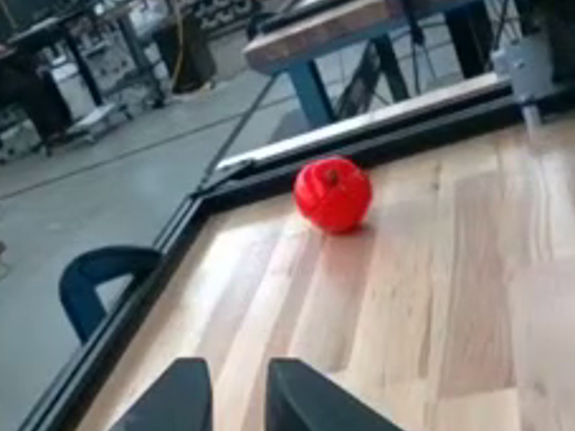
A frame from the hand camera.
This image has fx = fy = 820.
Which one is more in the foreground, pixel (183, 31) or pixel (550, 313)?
Pixel (550, 313).

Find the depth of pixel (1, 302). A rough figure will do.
About 3.6 meters.

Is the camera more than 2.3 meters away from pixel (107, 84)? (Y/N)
Y.

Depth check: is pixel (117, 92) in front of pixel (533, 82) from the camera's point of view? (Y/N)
N.

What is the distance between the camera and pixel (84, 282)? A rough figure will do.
About 0.7 meters.

